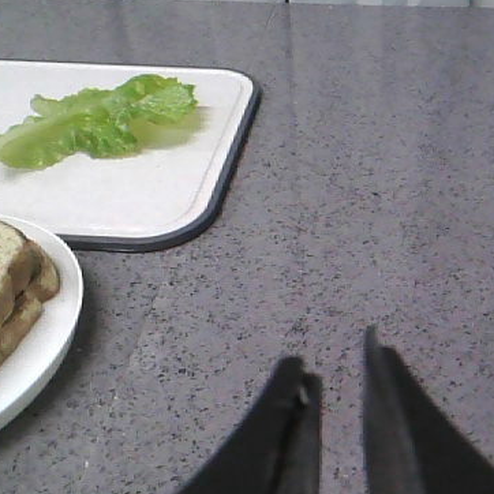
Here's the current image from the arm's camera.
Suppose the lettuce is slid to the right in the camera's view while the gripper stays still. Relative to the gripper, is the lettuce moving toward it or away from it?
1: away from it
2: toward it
2
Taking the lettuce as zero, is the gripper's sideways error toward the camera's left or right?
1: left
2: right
2
